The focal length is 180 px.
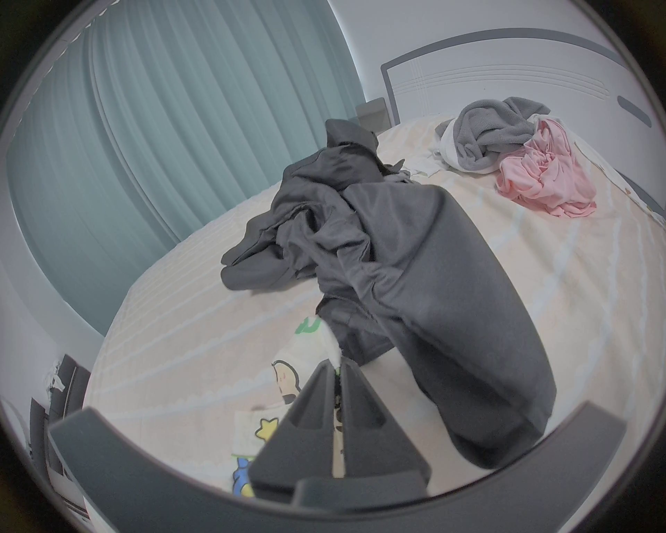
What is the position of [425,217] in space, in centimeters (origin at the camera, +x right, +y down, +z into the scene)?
(6.7, -3.5, 12.0)

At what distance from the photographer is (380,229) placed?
0.453 feet

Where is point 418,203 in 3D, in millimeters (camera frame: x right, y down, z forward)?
(67, -49, 128)

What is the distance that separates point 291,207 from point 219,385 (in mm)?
215

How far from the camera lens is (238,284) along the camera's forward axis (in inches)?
8.77

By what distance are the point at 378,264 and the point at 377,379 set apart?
0.292 ft

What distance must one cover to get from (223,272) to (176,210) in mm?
1212

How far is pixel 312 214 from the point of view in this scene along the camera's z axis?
0.581ft

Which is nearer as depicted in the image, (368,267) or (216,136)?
(368,267)

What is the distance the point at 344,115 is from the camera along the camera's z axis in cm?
111.7

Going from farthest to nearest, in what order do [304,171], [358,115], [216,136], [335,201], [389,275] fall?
[358,115], [216,136], [304,171], [335,201], [389,275]

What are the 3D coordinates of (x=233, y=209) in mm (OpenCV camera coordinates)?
(-505, -288, 821)

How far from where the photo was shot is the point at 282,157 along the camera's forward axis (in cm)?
107.4

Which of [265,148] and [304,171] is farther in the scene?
[265,148]

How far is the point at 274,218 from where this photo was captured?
20.4cm

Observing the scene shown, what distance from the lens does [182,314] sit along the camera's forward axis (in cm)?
29.1

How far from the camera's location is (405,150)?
47.2cm

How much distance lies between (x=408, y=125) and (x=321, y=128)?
0.863 m

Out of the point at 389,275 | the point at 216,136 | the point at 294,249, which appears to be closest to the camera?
the point at 389,275

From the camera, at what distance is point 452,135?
279 mm

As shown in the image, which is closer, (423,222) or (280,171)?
(423,222)

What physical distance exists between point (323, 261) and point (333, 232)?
30mm

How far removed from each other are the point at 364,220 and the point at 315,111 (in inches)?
53.32
